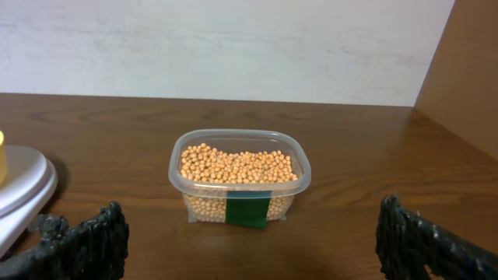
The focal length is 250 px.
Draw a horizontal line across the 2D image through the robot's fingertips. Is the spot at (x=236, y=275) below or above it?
Below

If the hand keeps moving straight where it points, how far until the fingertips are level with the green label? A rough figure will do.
148 mm

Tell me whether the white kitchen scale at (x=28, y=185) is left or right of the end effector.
Left

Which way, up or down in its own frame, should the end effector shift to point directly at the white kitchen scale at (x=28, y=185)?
Down

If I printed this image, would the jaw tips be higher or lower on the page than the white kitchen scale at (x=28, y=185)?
Lower

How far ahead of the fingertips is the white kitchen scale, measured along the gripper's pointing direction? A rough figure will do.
156 mm

